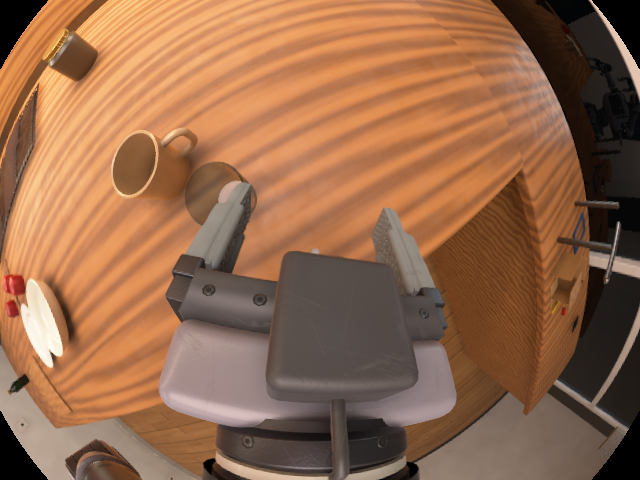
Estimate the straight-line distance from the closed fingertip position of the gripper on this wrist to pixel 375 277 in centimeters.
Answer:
10.8

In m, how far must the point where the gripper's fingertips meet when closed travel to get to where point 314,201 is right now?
0.157

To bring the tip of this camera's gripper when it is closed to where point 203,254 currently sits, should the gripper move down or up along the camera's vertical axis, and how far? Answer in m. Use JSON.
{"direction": "down", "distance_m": 0.028}

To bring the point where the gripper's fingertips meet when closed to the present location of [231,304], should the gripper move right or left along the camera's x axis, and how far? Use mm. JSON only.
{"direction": "left", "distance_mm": 25}

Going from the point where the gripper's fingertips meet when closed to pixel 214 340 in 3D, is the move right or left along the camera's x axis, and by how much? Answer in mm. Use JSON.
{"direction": "left", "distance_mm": 27}

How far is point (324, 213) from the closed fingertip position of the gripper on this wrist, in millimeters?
158

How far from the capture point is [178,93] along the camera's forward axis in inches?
10.20

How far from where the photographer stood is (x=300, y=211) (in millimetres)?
309

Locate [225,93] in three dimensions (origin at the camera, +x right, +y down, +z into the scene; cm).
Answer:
(-15.1, -23.4, 27.2)

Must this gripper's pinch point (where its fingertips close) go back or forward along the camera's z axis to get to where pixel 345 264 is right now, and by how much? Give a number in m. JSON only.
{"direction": "back", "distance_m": 0.101}

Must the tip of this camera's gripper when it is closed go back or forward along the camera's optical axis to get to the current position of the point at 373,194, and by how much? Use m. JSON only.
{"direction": "forward", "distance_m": 0.162}

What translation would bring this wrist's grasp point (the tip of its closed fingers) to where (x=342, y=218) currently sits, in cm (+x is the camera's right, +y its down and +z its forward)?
(3.6, -1.0, 16.1)

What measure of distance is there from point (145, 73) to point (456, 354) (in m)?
2.412

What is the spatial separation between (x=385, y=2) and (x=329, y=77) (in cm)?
31.5

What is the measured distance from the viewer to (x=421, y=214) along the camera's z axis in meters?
0.332

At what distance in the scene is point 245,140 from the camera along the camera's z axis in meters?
0.287

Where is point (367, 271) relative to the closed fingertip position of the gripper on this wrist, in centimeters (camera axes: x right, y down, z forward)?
(1.5, 3.0, -10.1)

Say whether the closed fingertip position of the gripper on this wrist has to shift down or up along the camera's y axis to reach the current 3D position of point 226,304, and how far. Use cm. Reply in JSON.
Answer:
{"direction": "down", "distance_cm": 4.2}

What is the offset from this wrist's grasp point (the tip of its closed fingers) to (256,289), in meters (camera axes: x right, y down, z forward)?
(-0.018, 0.038, -0.087)

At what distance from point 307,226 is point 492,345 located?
1.468 m
